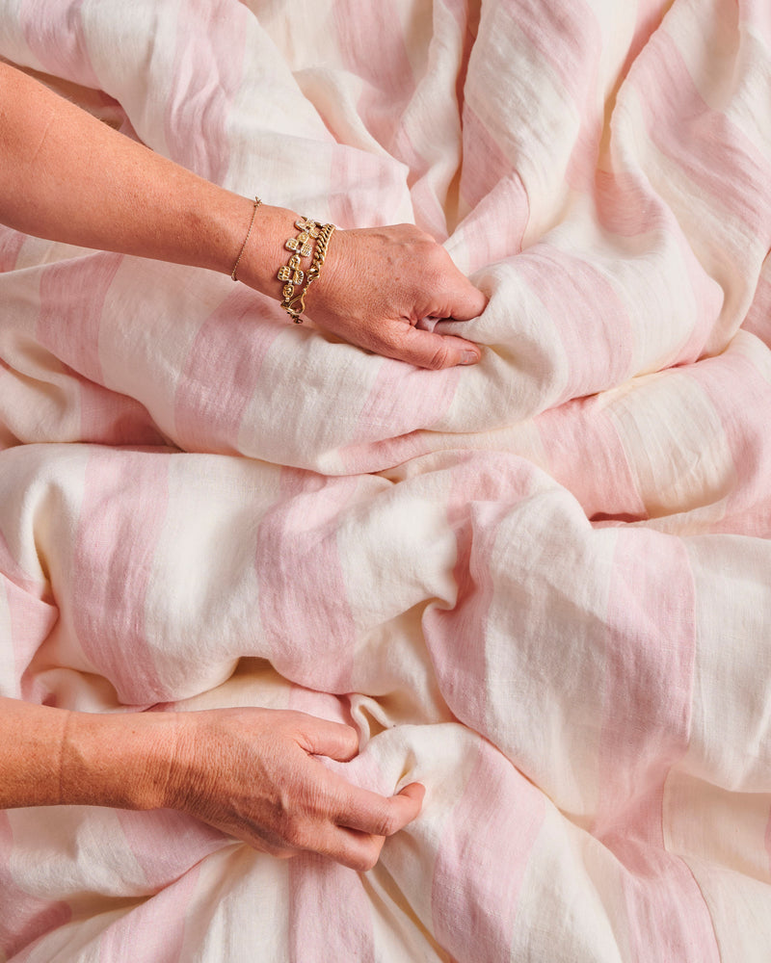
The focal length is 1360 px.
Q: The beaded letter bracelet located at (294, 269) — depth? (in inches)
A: 33.7 in
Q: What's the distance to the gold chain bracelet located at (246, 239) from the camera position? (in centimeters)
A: 85.6 cm
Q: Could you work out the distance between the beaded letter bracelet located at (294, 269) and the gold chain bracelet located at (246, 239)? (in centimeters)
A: 3.6 cm
